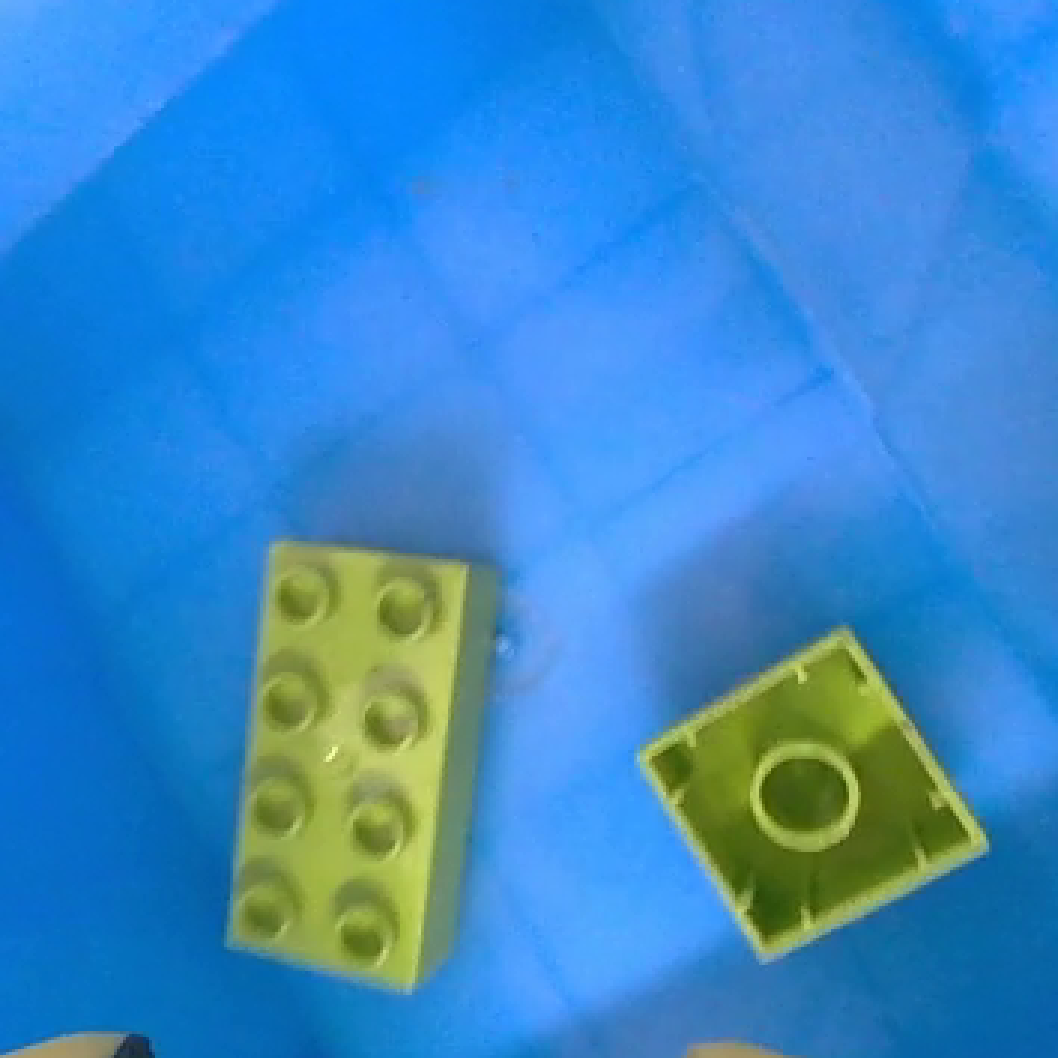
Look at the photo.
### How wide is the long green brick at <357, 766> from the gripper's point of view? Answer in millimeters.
Maybe 36 mm.

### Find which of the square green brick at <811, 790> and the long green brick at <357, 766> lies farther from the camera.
It's the long green brick.

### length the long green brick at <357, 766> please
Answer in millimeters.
I'd say 66 mm.

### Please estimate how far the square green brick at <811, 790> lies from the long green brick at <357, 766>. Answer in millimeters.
67 mm

